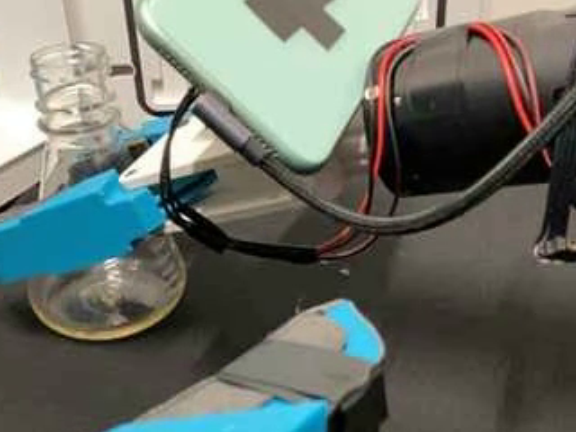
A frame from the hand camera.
What depth would a depth sensor at the camera report for the surface at (0, 389), in metres? Round it. Tell me briefly. I'd estimate 0.33 m.
For this image, determine the depth of the surface at (53, 407). I need it in metres. Round it. Tell me briefly. Somewhere near 0.32 m.
How far into the scene is the surface at (434, 409), counting from the camera, in metres? Round it. Tell me briefly. Depth: 0.32 m.
Camera-to-surface at (62, 405) range, in metres? Round it. Tell me briefly. Roughly 0.32 m.
Distance of the surface at (116, 411) from the lens, in metres? Round it. Tell me briefly. Looks like 0.32 m.
Length of the straight line joining the surface at (116, 411) and the surface at (434, 409), in metres? Round it. Tell me briefly. Around 0.13 m.
What's the z-distance of the surface at (515, 270) from the camera, in metres? Round it. Tell me briefly. 0.41 m.
